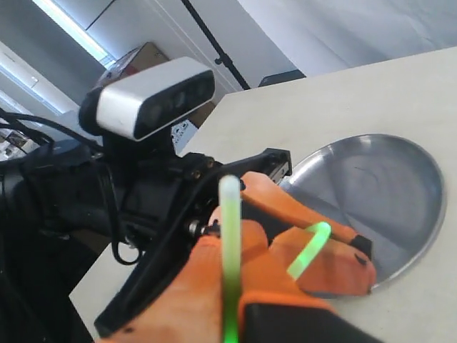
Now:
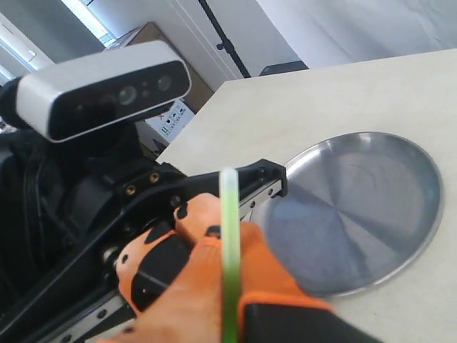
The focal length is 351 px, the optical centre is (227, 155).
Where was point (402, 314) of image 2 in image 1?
[413, 309]
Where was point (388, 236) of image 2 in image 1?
[394, 234]
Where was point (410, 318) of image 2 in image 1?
[421, 312]
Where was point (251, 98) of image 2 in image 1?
[252, 109]
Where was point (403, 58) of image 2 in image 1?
[397, 61]
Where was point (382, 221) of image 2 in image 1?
[388, 220]
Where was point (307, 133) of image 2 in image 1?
[309, 140]
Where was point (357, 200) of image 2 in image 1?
[362, 201]
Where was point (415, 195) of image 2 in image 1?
[418, 192]
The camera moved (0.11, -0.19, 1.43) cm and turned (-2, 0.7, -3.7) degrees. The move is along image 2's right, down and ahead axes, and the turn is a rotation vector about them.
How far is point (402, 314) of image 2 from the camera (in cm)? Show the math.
Same point in image 1: (413, 309)
Lens distortion: small
Without the rotation = (413, 309) rotated by (2, -0.7, 3.7) degrees = (395, 305)
Disparity in y = 305 - 314 = -9 px, too small to triangulate
Depth ≈ 32.8 cm
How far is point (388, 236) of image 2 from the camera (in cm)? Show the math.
Same point in image 1: (394, 234)
Lens distortion: small
Without the rotation = (394, 234) rotated by (2, -0.7, 3.7) degrees = (383, 231)
Disparity in x = 383 - 388 = -5 px, too small to triangulate
Depth ≈ 38.2 cm
